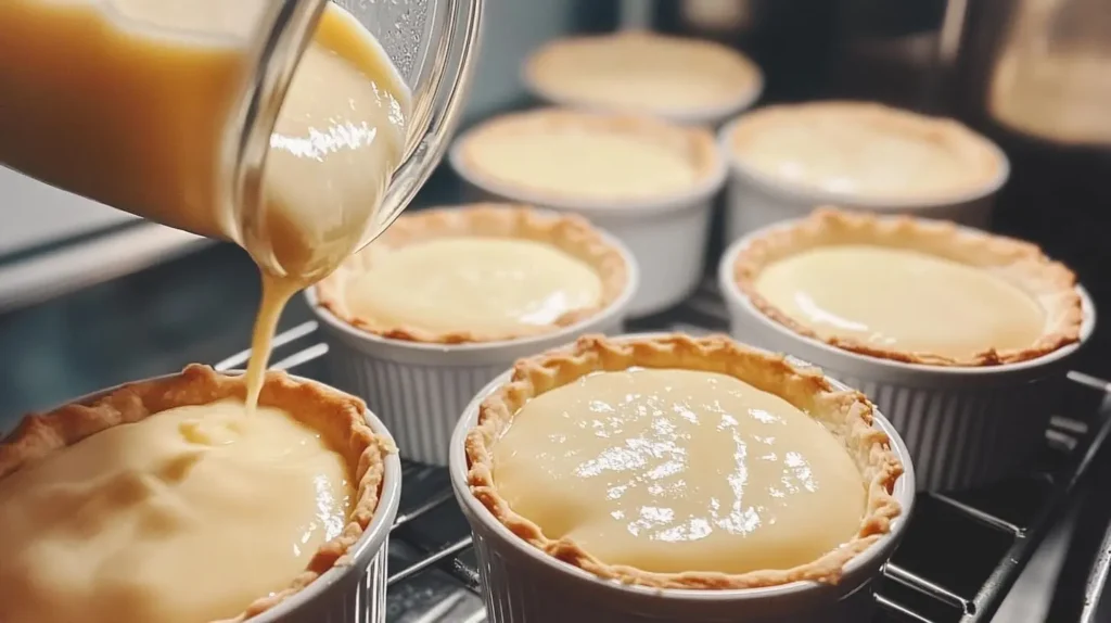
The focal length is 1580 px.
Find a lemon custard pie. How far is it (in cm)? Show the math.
Location: (682, 465)
Edges: (465, 441), (892, 487)
Apparent size = √((892 - 465)² + (487 - 441)²) = 429 px
Actual size ≈ 8.9 cm
Depth = focal length · actual size / apparent size = 1580 · 8.9 / 429 = 32.8 cm
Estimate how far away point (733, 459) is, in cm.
32.9
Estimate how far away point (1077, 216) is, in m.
0.455
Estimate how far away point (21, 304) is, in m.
0.395
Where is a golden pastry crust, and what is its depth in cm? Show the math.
Location: (692, 357)
Edges: (479, 418), (903, 468)
Apparent size = √((903 - 479)² + (468 - 418)²) = 427 px
Actual size ≈ 9.3 cm
Depth = focal length · actual size / apparent size = 1580 · 9.3 / 427 = 34.4 cm
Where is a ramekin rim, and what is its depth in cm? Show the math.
Location: (688, 595)
Edges: (458, 495), (905, 529)
Apparent size = √((905 - 458)² + (529 - 495)²) = 448 px
Actual size ≈ 8.7 cm
Depth = focal length · actual size / apparent size = 1580 · 8.7 / 448 = 30.7 cm
